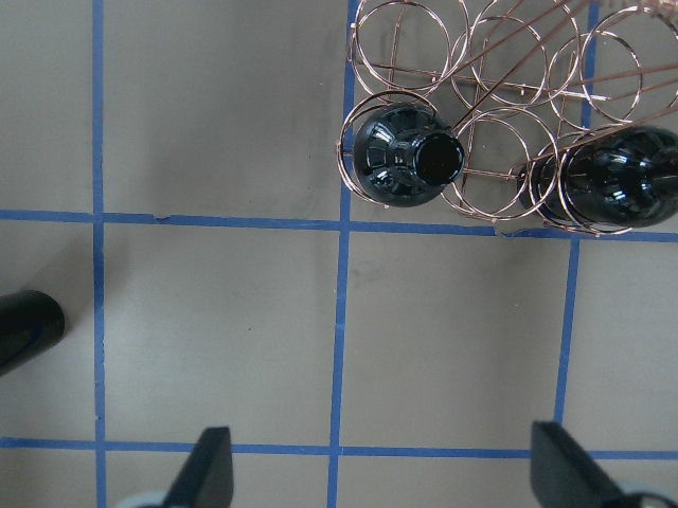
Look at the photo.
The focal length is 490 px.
The camera is separated from the spot at (226,158) by 48.7cm.
The camera is separated from the spot at (583,239) by 50.7cm.
The distance of the spot at (583,239) from the spot at (226,158) is about 37.2cm.
The estimated depth of the spot at (131,272) from the camera is 49.7cm.
